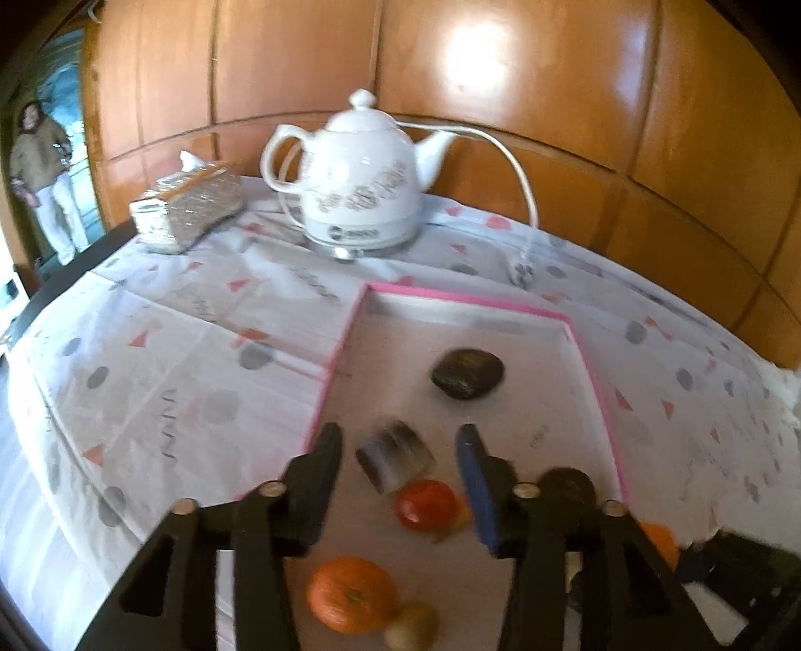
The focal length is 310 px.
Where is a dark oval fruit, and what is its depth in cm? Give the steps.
Position in the image: (468, 373)
Edges: (446, 352), (489, 392)
Size in pixels = sqrt((489 - 446)^2 + (392 - 352)^2) = 59 px
True size: about 3.9 cm
Distance from the camera = focal length * true size / size in pixels = 310 * 3.9 / 59 = 20.5 cm
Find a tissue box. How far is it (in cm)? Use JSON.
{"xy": [185, 206], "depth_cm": 31.8}
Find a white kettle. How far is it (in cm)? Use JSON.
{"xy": [361, 186], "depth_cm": 27.8}
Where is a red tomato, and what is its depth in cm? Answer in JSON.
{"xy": [426, 504], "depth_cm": 13.3}
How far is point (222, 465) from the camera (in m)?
0.16
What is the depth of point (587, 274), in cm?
36.5
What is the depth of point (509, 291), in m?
0.28
